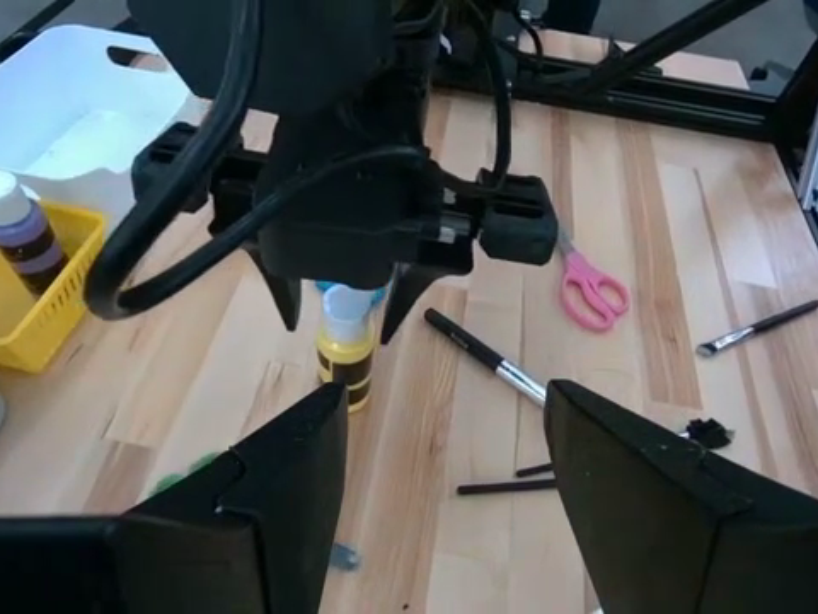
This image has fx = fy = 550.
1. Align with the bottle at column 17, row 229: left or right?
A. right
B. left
B
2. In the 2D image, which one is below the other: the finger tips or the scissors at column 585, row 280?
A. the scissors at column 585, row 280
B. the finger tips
B
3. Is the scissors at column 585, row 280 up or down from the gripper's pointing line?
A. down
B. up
A
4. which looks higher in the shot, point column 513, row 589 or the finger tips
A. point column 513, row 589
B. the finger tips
B
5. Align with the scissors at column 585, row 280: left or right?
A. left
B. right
B
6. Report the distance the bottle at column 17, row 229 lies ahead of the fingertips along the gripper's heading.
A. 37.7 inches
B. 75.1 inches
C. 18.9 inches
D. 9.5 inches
D
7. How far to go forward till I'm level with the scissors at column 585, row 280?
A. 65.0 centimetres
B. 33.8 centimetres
B
